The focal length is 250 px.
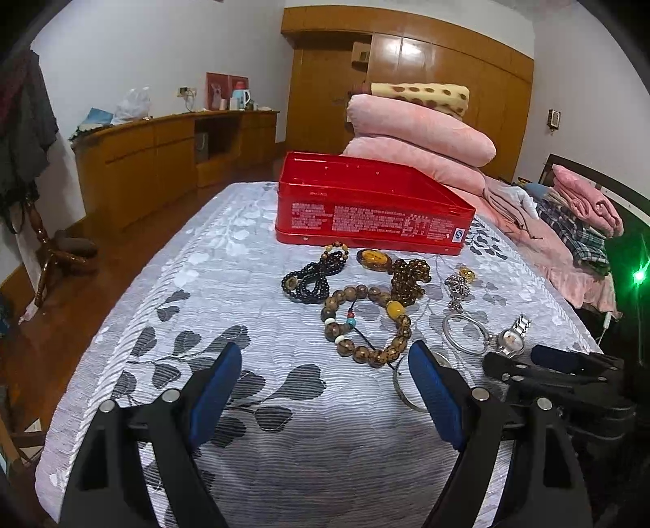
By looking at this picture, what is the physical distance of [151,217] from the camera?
130.8cm

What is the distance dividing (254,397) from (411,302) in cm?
15.2

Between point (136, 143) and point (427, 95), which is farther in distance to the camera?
point (136, 143)

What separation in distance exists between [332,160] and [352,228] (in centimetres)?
22.8

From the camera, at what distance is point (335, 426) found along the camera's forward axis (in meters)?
0.120

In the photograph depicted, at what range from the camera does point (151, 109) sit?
4.135ft

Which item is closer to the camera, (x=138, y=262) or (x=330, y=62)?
(x=138, y=262)

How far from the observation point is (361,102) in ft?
2.704

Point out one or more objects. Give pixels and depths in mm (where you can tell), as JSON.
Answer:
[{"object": "silver wristwatch", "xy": [512, 336], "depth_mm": 183}, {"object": "amber pendant", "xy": [374, 258], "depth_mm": 259}, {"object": "open red tin", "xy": [374, 219], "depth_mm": 263}, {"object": "wooden floor", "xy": [81, 308]}, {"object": "wooden bead bracelet", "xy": [365, 325]}, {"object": "wooden sideboard", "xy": [162, 162], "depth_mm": 1218}]

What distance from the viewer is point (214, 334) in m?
0.161

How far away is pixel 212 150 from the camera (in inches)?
74.52

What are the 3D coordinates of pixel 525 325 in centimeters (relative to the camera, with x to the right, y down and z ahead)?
(21.1, 5.2, 19.7)

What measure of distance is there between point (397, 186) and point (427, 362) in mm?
446

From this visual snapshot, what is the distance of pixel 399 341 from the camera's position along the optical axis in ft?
0.544

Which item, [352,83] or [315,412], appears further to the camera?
[352,83]

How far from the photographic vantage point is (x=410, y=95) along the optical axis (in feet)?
2.595

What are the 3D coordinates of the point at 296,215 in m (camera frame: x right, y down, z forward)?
(-0.030, -0.064, 0.253)

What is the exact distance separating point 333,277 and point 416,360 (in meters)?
0.144
